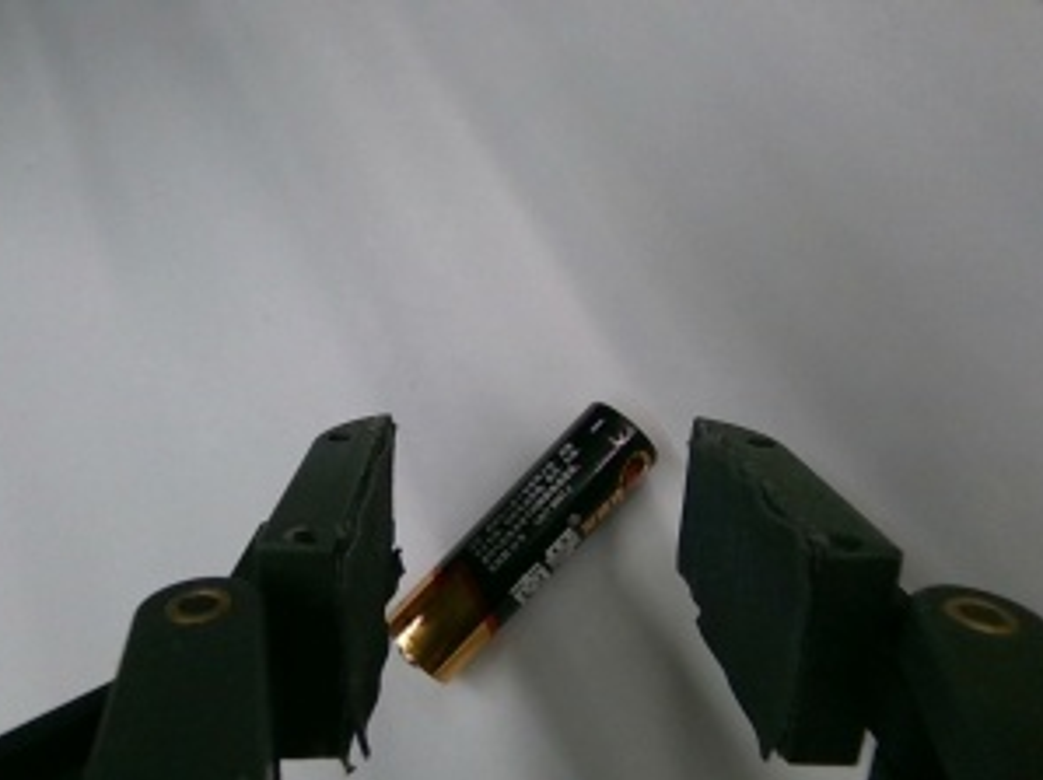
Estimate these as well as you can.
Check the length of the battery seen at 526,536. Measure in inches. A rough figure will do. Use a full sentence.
At its longest, the battery seen at 526,536 measures roughly 2 inches.
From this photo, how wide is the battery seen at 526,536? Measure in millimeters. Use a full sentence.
Width-wise, the battery seen at 526,536 comes in at 13 millimeters.
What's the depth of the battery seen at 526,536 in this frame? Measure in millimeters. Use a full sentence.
The distance between the lens and the battery seen at 526,536 is 114 millimeters.
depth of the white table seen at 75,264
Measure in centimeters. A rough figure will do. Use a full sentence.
Seen from the camera, the white table seen at 75,264 lies at a depth of 17 centimeters.
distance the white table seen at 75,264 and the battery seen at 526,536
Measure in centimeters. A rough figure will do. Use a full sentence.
From the white table seen at 75,264 to the battery seen at 526,536 it is 12 centimeters.
